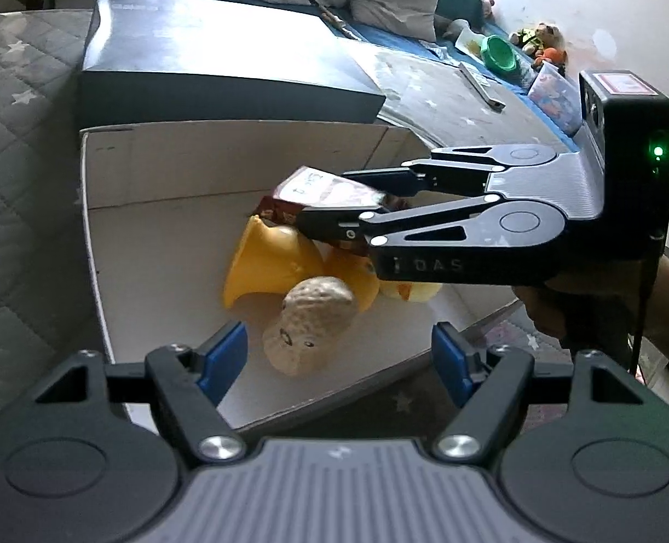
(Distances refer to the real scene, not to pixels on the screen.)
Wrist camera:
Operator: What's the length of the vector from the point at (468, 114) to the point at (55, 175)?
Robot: 59.8 centimetres.
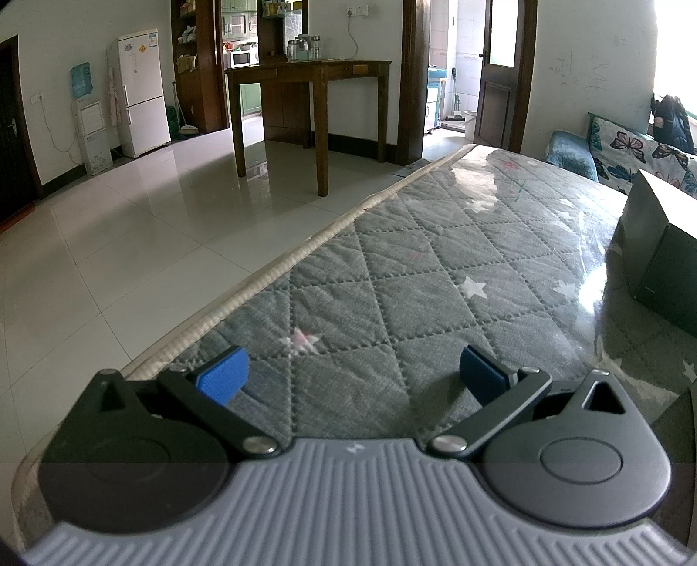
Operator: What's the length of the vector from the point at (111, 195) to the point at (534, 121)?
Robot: 306.4 centimetres.
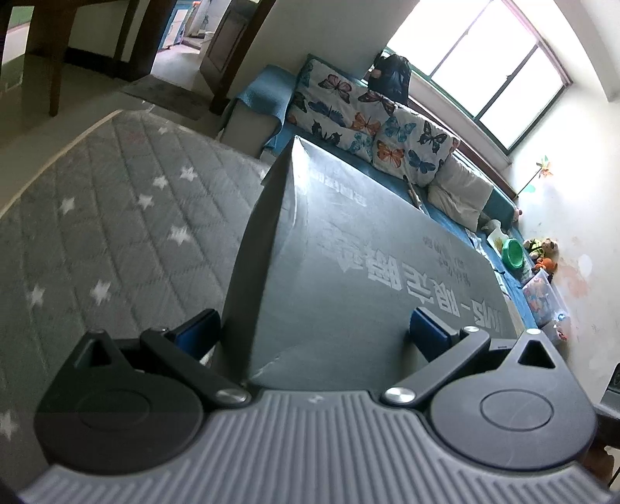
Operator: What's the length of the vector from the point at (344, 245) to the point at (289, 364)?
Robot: 7.3 centimetres.
